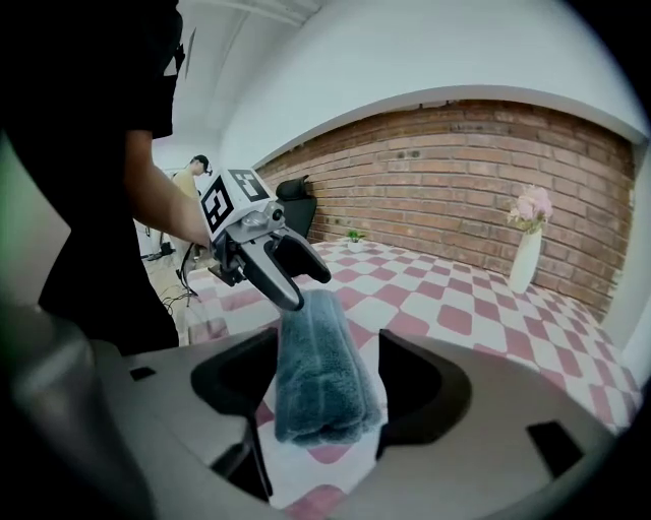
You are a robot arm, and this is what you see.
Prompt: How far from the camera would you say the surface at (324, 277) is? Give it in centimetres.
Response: Somewhere near 21.4cm.

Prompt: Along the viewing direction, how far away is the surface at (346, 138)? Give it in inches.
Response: Looks like 31.0in.

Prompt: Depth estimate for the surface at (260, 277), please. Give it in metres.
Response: Somewhere near 0.157m.

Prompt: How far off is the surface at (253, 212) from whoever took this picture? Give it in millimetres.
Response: Depth: 185mm.

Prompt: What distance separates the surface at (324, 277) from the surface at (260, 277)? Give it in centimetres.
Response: Just about 8.9cm.

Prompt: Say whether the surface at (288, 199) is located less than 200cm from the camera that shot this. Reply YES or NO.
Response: YES

